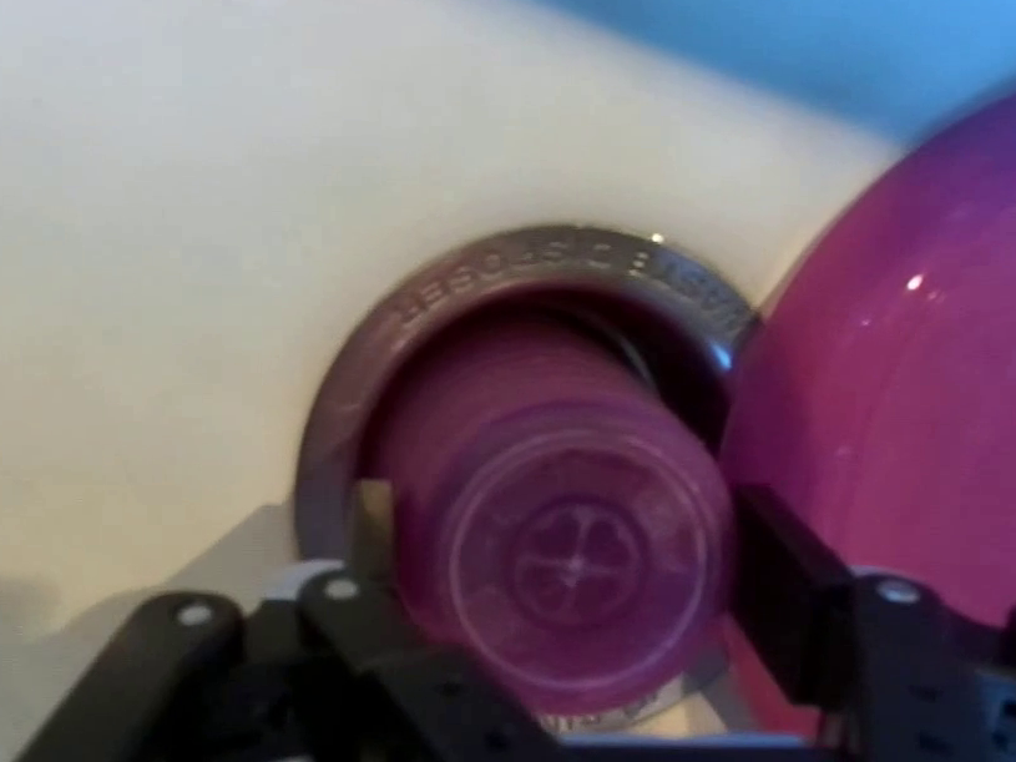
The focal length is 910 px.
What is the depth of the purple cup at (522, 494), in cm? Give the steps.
True size ≈ 7.1 cm
Edge pixels: (400, 395), (704, 642)
Size in pixels = sqrt((704 - 400)^2 + (642 - 395)^2) = 392 px
Depth = focal length * true size / size in pixels = 910 * 7.1 / 392 = 16.5 cm
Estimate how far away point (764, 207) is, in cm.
18.8
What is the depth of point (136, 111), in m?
0.167
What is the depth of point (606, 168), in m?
0.182
